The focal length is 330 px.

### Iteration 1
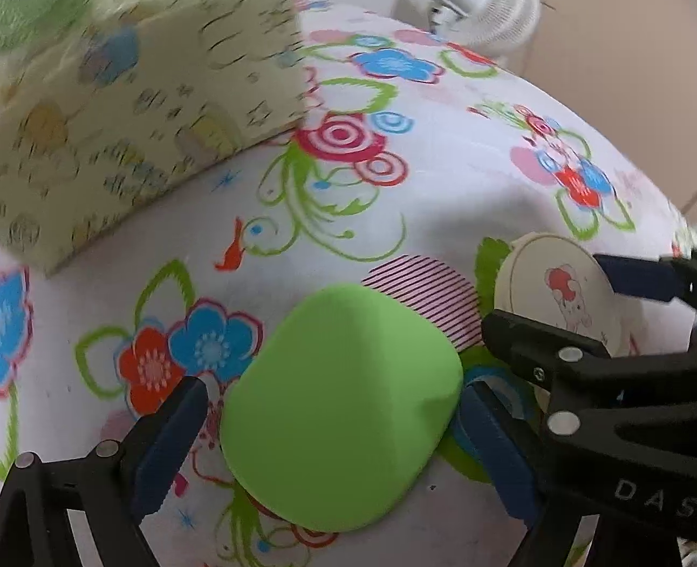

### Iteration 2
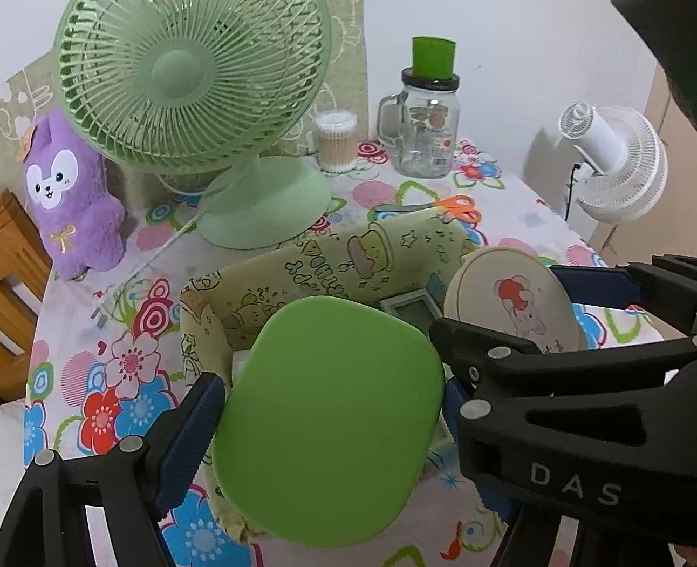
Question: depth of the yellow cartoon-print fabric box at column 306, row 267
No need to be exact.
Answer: 22 centimeters

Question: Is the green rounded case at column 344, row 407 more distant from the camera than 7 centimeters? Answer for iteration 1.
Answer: yes

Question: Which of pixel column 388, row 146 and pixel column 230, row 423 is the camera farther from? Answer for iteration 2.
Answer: pixel column 388, row 146

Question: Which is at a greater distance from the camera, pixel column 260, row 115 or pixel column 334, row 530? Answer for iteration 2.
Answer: pixel column 260, row 115

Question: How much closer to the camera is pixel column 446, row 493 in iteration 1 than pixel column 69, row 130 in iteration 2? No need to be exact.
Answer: 15 centimeters

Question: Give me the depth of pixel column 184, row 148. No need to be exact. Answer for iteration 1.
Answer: 15 centimeters

